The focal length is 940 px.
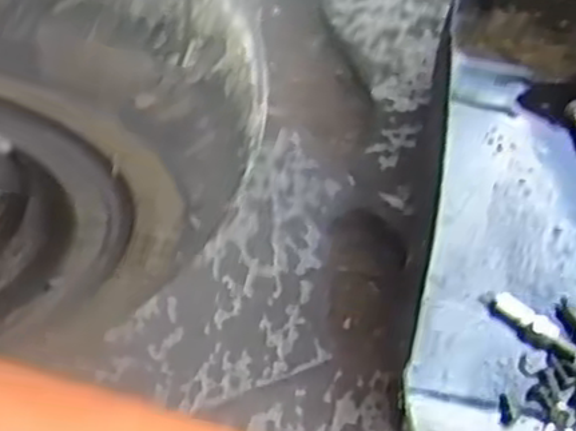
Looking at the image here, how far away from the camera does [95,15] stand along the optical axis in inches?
8.79

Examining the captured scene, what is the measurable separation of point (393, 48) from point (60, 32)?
43.2 cm

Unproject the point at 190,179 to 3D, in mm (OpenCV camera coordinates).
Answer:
(-34, -12, 329)

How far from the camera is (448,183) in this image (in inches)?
23.40

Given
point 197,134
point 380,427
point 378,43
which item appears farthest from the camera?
point 378,43

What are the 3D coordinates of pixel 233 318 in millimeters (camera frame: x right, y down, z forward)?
(-34, 64, 579)

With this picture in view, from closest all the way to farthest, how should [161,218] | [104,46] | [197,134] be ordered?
1. [104,46]
2. [197,134]
3. [161,218]

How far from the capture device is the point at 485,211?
0.589 metres

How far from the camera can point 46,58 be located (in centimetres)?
22.2

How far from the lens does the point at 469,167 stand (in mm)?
597

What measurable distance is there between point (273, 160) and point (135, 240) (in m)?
0.239

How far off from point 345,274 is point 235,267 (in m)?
0.071

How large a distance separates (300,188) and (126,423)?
0.438 m

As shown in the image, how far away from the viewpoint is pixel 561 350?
0.556m

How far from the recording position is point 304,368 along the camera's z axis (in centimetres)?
56.6

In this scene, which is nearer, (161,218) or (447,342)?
(161,218)

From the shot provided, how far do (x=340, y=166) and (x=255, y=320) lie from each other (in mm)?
116

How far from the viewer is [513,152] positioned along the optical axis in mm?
602

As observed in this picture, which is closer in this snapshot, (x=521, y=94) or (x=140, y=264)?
(x=140, y=264)

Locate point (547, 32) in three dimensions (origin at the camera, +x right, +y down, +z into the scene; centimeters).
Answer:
(16.1, -11.3, 59.4)

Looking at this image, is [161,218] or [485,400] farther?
[485,400]

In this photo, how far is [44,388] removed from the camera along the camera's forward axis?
17.1 cm

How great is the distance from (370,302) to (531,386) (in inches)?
4.36
